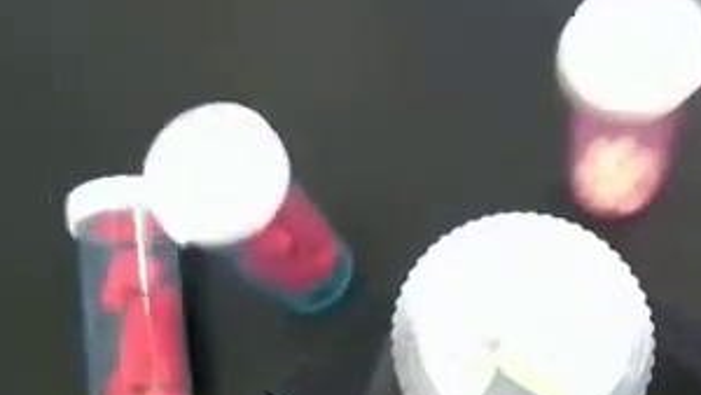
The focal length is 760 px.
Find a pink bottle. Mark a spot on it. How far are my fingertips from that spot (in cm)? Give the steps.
Where the fingertips would meet: pixel (532, 341), depth ≈ 10.9 cm
Pink bottle: pixel (636, 50), depth ≈ 13.6 cm
Forward = object depth − fingertip depth = 13.6 − 10.9 = 2.7 cm
Right of the fingertips ≈ 2.1 cm
Down from the fingertips ≈ -4.7 cm
Total distance = √(forward² + right² + down²) = √(2.7² + 2.1² + (-4.7)²) = 5.8 cm
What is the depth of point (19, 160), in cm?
22.1
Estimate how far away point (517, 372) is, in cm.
9.2
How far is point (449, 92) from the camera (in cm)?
21.0
